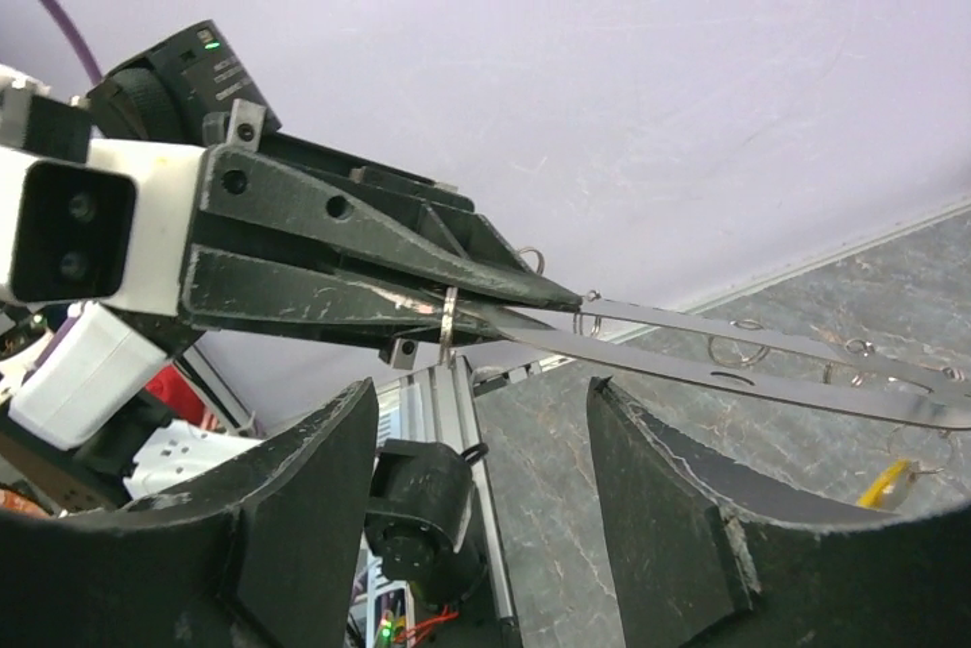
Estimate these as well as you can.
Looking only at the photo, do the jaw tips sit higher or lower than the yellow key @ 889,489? higher
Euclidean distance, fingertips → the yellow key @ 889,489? 43.1 cm
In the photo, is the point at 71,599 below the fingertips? yes
